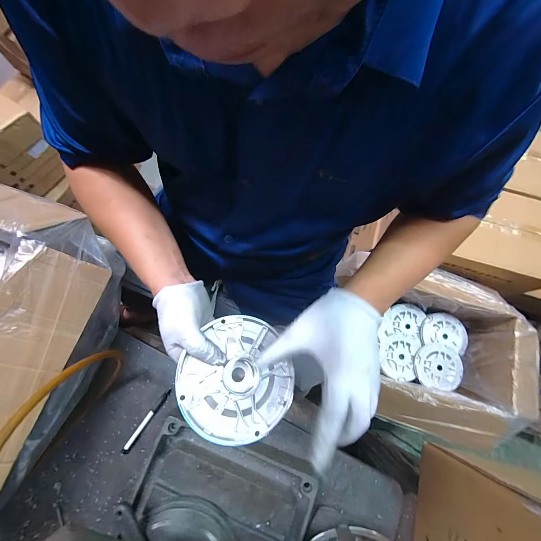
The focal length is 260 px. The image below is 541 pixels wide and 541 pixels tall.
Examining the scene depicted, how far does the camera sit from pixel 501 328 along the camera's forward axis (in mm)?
711

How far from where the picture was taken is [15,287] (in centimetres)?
38.3

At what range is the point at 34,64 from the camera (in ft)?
0.788

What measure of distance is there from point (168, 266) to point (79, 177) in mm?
159

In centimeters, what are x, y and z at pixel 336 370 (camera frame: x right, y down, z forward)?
(6.1, 9.4, 24.5)

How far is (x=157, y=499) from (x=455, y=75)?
25.74 inches

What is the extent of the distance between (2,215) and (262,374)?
46.3 cm

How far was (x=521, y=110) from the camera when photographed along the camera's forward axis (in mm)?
186

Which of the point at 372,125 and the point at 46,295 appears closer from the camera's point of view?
the point at 372,125

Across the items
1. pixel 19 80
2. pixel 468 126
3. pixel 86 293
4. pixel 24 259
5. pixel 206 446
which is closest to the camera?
pixel 468 126

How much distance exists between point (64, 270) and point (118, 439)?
352mm

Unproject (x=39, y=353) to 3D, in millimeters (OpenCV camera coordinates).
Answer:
(-355, 127, 402)

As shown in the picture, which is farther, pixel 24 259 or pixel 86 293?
pixel 86 293

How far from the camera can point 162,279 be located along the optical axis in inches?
12.60

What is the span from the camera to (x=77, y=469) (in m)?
0.507

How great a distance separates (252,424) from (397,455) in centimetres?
69.0

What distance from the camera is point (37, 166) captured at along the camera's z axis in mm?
828

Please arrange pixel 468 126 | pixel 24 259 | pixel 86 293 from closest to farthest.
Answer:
pixel 468 126 < pixel 24 259 < pixel 86 293

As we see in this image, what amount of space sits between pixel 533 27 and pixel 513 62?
0.66 inches

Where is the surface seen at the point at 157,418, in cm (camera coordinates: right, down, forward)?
(-22.8, 29.8, 52.8)

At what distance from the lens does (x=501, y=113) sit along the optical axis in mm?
187

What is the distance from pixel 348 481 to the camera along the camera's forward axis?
1.656ft

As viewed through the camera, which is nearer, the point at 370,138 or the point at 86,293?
the point at 370,138
